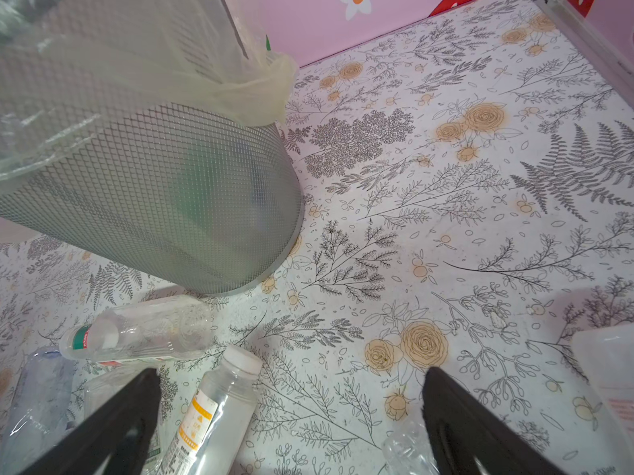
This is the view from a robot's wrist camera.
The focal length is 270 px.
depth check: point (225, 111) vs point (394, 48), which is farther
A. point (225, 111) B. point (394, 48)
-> B
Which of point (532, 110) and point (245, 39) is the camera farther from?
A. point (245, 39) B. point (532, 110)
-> B
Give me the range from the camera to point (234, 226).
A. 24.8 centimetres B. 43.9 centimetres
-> A
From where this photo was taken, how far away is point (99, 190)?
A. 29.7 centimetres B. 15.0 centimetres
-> B
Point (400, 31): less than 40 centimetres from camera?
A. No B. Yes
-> A
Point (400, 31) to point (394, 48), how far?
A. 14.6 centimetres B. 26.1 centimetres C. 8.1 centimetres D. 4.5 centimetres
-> D
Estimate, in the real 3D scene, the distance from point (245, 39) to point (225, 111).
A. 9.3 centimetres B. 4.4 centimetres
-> B
